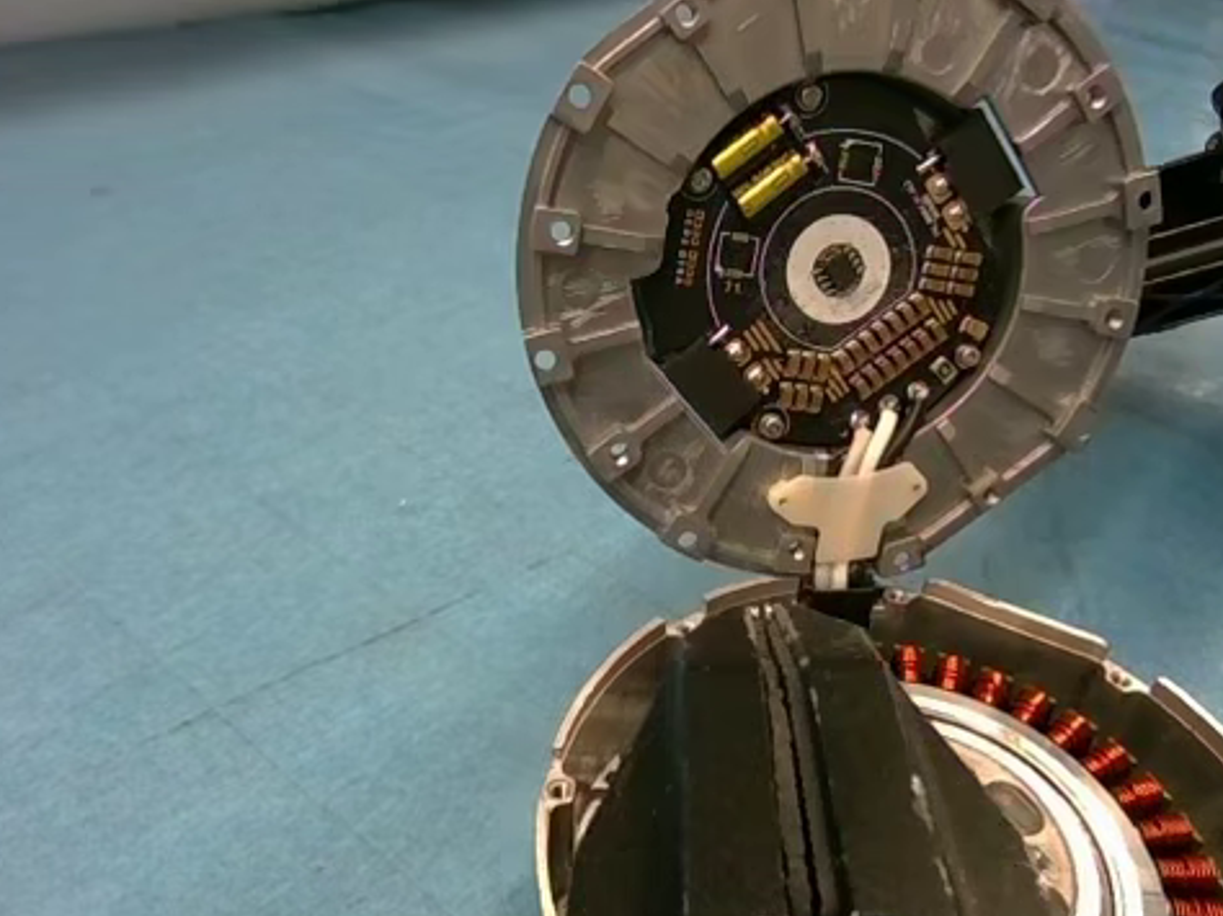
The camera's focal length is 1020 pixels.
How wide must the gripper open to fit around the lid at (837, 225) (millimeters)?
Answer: 89 mm
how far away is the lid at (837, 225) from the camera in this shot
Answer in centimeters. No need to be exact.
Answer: 14 cm
